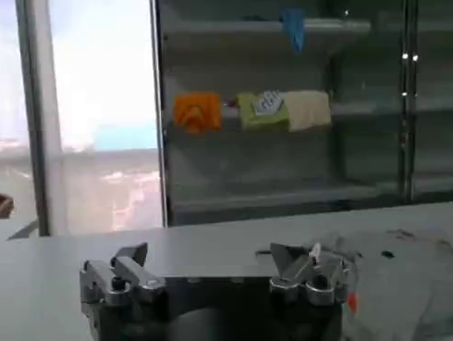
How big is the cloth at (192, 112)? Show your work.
Real span ≈ 17.4 cm
Edges: (175, 112), (220, 112)
Span in pixels = 220 - 175 = 45 px
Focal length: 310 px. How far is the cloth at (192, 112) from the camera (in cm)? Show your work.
Distance = focal length × real span / span in pixels = 310 × 17.4 / 45 = 119.9 cm
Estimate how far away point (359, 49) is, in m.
1.42
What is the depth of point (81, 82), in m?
1.69
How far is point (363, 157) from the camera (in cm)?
151.7
